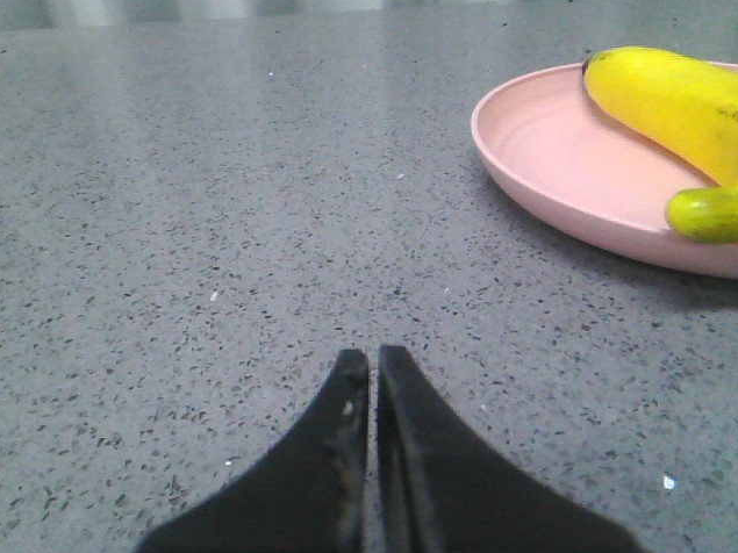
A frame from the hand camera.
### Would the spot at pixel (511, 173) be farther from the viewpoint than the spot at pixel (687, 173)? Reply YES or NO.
NO

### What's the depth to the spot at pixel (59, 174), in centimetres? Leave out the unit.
31.0

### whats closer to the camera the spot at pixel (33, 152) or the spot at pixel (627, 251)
spot at pixel (627, 251)

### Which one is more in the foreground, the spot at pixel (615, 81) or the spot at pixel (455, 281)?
spot at pixel (455, 281)

